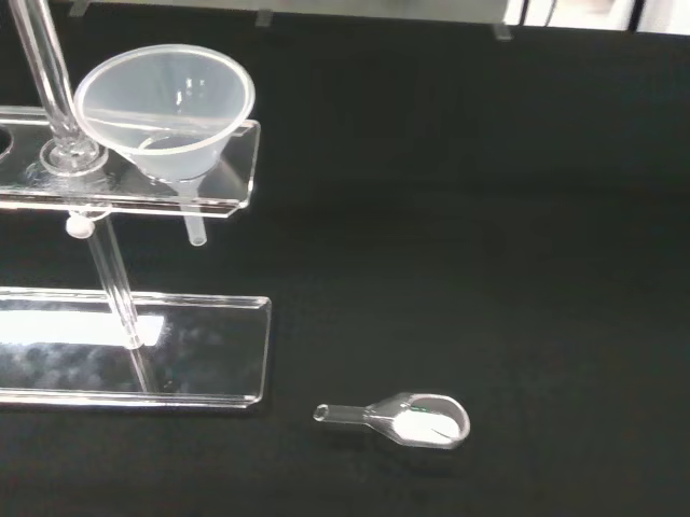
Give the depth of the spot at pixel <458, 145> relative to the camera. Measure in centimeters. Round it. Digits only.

69

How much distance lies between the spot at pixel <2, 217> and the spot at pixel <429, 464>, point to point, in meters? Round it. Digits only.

0.42

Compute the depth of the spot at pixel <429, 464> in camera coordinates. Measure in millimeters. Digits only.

444

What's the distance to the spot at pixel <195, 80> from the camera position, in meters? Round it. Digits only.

0.36

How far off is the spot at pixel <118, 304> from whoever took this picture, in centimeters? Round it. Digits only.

45

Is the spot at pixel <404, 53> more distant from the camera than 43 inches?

No.

